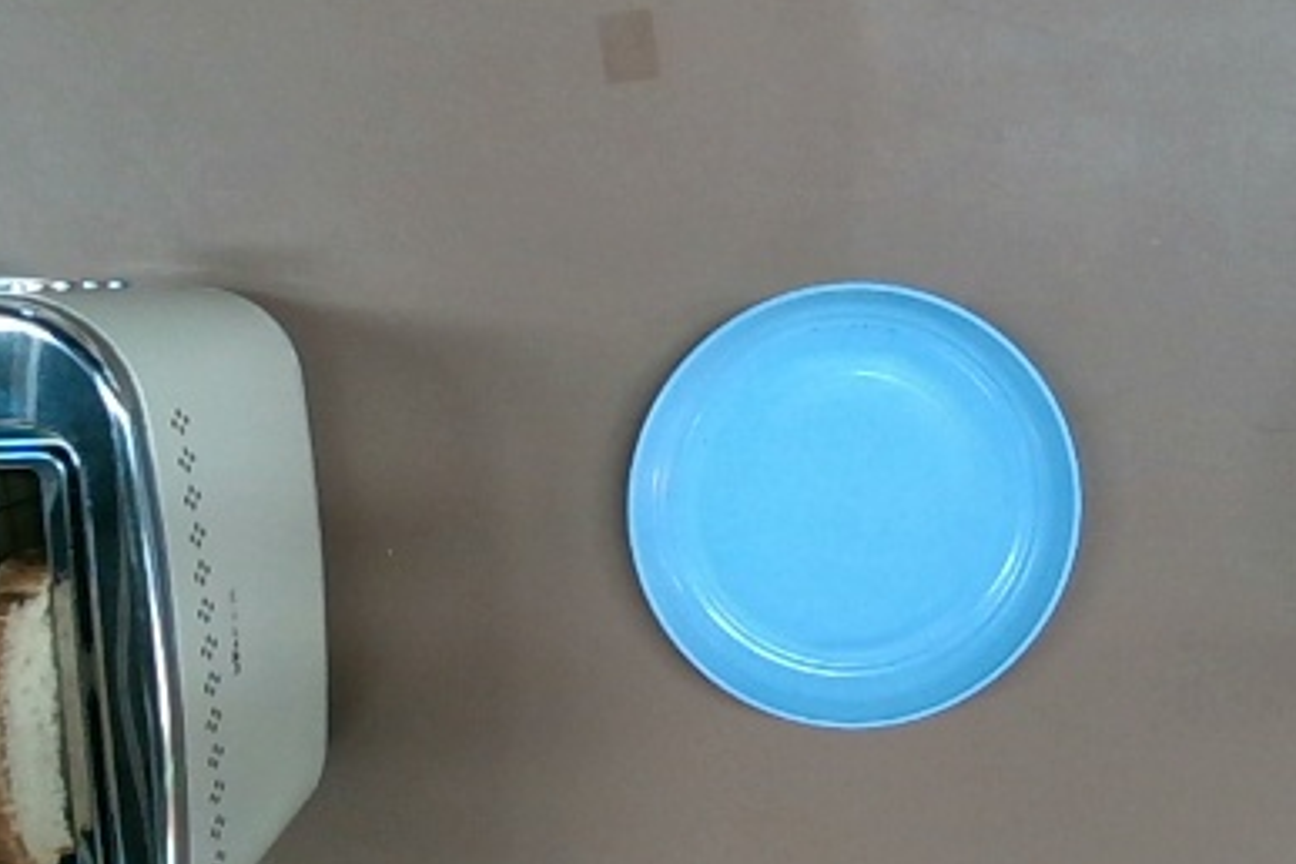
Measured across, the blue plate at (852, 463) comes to 19.8 cm.
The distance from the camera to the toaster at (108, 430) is 40.8 cm.
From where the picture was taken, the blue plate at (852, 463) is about 58.1 cm away.
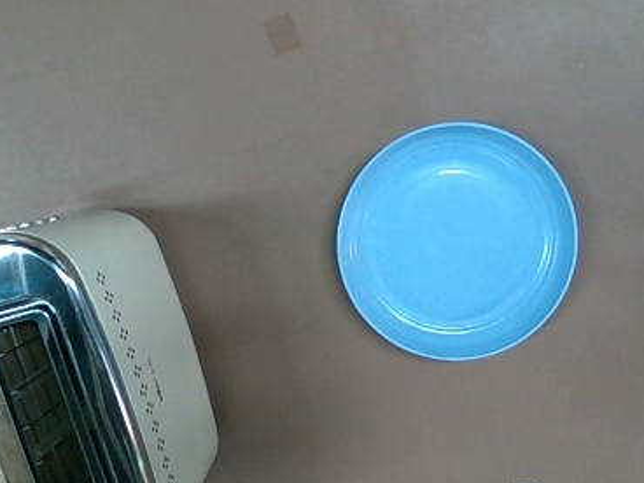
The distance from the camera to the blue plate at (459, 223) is 57.1 cm.
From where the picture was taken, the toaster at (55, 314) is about 40.8 cm away.
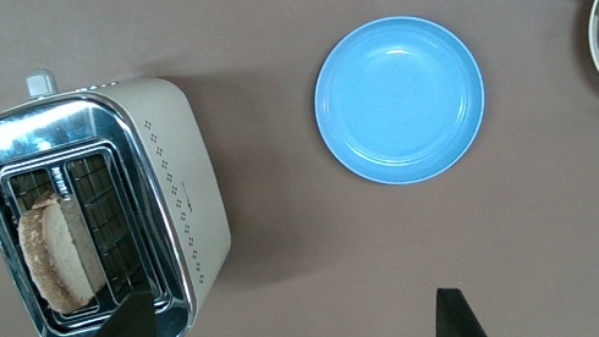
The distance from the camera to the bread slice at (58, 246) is 38.7 cm.
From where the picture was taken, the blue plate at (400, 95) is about 56.7 cm away.
